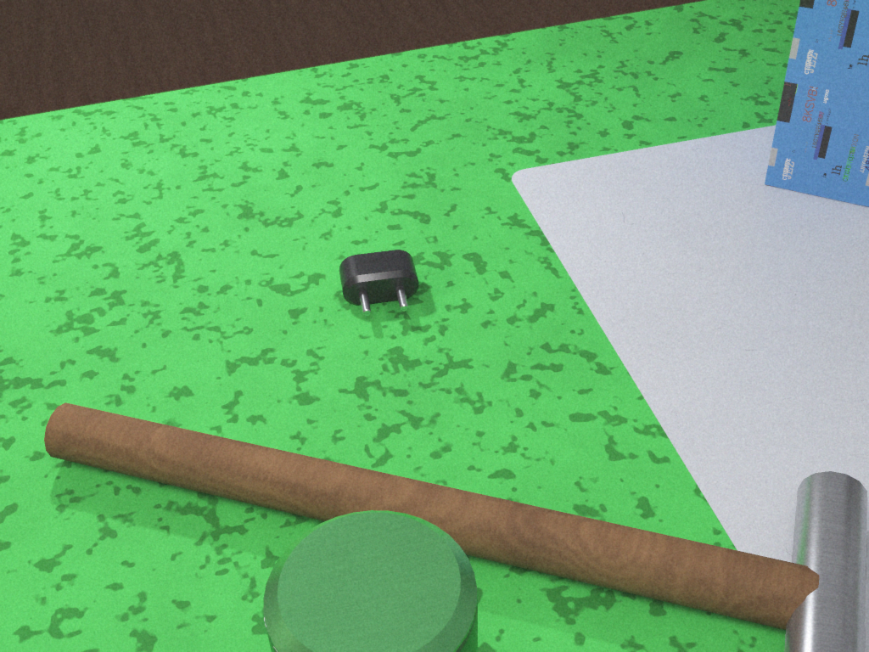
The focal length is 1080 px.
hey which is further back, the plug at pixel <378, 278> or the hammer at pixel <520, 531>
Answer: plug
From where this photo was taken, how far away is the spot at pixel <791, 617> (m)?
Answer: 0.389
What's the z-distance of the spot at pixel <272, 489> from the camera (m)?
Answer: 0.441
Depth estimate for the spot at pixel <773, 155>, please. [m]
Answer: 0.621
Taking 0.45 meters as the threshold, is the spot at pixel <402, 534> beyond it from the camera? (Y/N)
Answer: N
Need to know the nearer one: the spot at pixel <122, 429> or the spot at pixel <16, 210>.
Answer: spot at pixel <122, 429>
What's the camera's distance to the spot at pixel <468, 462> (m)?
Answer: 0.476
Find the real distance, not the image one, between the spot at pixel <16, 210> and the hammer at pixel <520, 531>. [m]
Answer: 0.389
